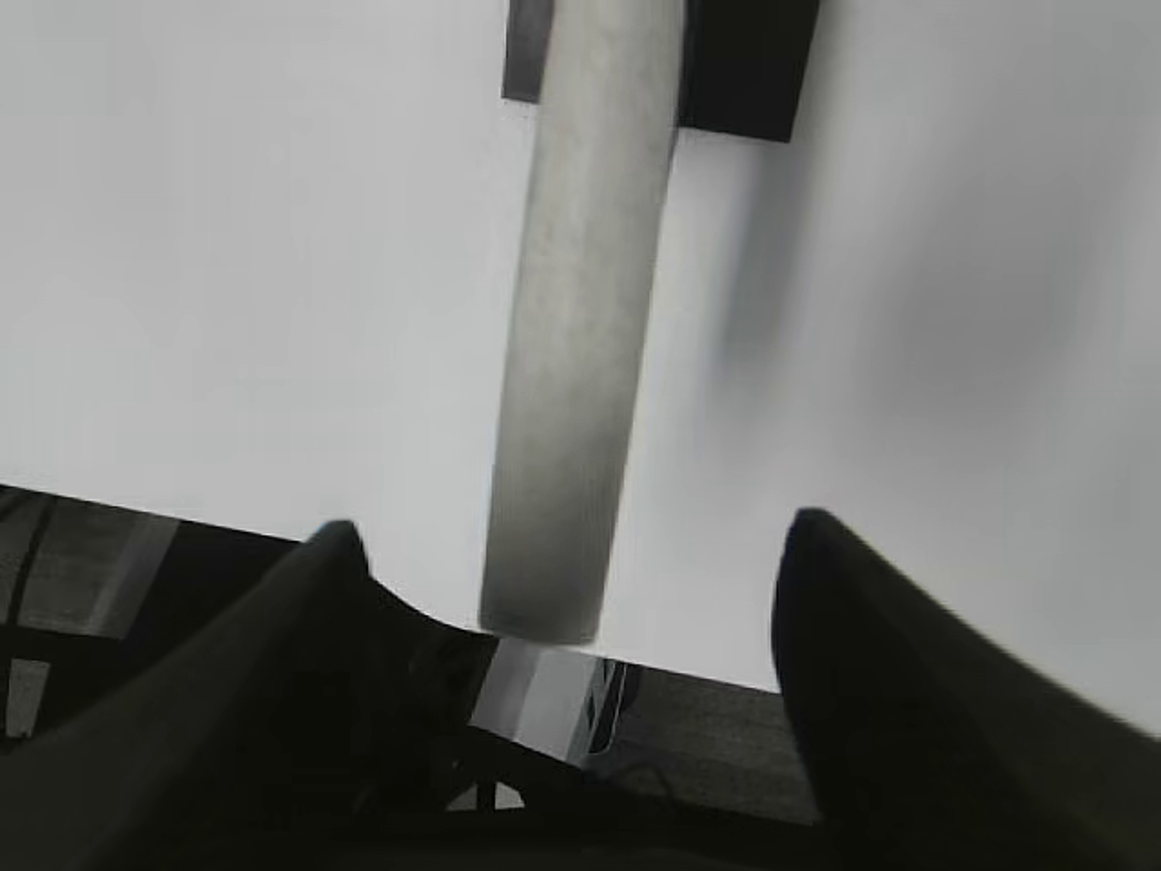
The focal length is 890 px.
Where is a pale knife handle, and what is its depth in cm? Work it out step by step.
Location: (574, 327)
Endpoints: (513, 309), (646, 326)
Size in the image = √((646 − 513)² + (326 − 309)²) = 134 px
Physical size ≈ 1.8 cm
Distance = focal length × physical size ÷ size in the image = 890 × 1.8 ÷ 134 = 12.0 cm
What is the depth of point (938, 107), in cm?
23.0
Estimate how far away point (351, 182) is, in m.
0.26
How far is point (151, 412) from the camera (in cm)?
30.1
